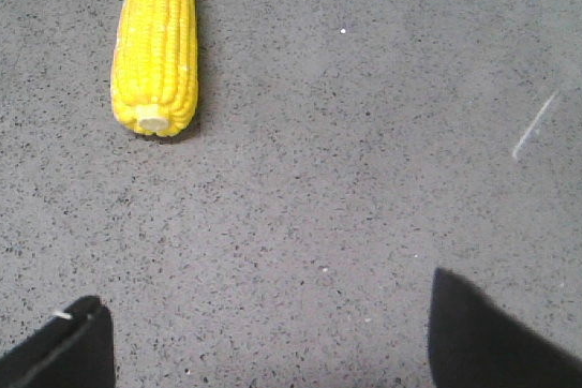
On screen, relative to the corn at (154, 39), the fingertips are lower.
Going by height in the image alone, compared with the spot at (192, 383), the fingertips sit higher.
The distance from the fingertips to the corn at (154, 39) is 0.24 meters.
